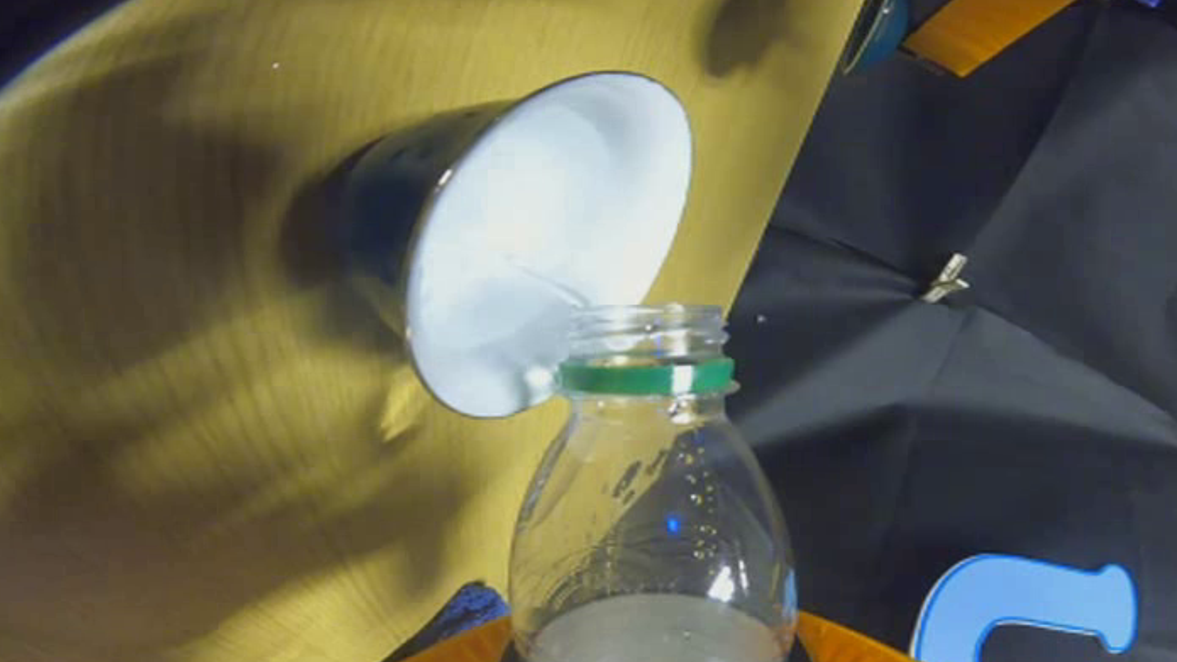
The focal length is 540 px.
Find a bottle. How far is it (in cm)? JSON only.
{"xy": [654, 554], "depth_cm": 9.7}
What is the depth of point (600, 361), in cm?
9.9
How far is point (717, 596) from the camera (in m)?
0.097
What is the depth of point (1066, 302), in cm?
51.2
